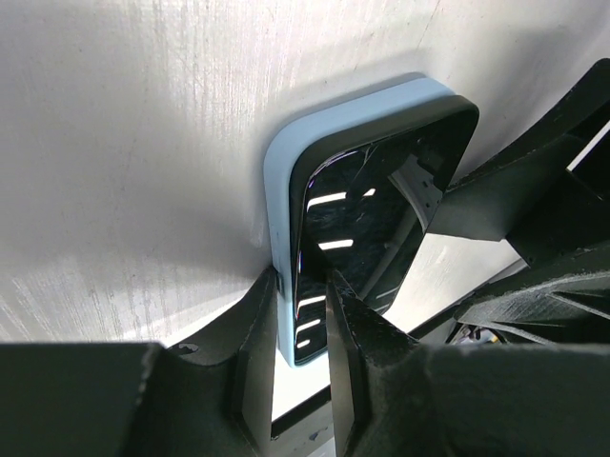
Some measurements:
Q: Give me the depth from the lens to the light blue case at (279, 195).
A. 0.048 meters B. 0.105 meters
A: B.
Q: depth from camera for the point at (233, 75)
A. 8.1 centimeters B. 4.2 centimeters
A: A.
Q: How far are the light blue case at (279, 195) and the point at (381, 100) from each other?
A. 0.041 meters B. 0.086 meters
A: A.
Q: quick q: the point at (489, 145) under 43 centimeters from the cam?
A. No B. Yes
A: B.
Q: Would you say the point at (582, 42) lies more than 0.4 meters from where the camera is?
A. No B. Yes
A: A.
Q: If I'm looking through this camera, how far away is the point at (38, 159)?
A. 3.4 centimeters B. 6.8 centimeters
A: B.
